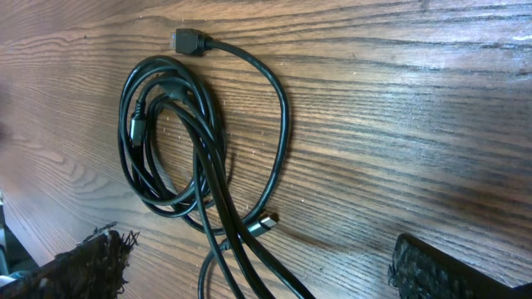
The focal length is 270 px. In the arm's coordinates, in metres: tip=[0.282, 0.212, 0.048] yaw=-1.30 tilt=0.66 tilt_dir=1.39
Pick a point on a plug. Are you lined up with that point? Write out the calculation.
Plug: at (189, 40)
Spot straight below the gripper: (327, 199)
Offset right in the image ~ -0.096 m
Offset up in the image ~ 0.091 m
Image right, in the arm's axes = (cos(yaw), sin(yaw)) = (cos(-1.30), sin(-1.30)) = (0.267, -0.964)
Image up, in the arm's axes = (-sin(yaw), cos(yaw)) = (0.964, 0.267)
Move = offset right * image right + offset up * image up = -0.096 * (0.267, -0.964) + 0.091 * (0.964, 0.267) = (0.062, 0.117) m
New position = tip + move = (0.282, 0.212) + (0.062, 0.117) = (0.344, 0.329) m
Length of the move = sqrt(0.062**2 + 0.117**2) = 0.132 m
Lined up (within 0.02 m)? 0.132 >= 0.02, so no
